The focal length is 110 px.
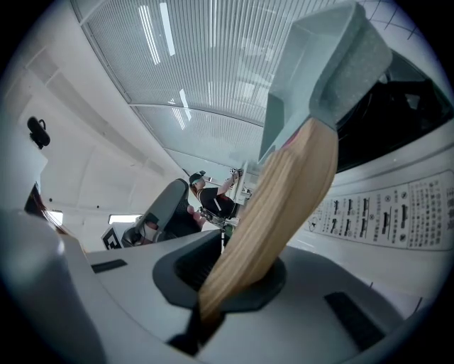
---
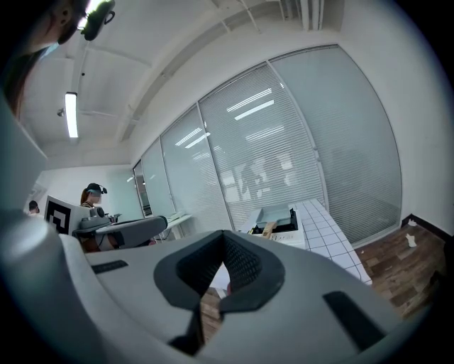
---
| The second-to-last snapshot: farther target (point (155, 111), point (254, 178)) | Point (254, 178). |
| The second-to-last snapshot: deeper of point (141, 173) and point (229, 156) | Point (141, 173). |
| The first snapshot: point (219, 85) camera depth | 0.6 m. |
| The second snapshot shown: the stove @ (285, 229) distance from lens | 0.4 m. |
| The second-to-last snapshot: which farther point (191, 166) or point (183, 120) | Point (191, 166). |
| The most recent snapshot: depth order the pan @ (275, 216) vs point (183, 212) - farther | Point (183, 212). |
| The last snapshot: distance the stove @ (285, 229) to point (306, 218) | 0.3 m. |
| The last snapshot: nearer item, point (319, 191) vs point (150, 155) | Point (319, 191). |
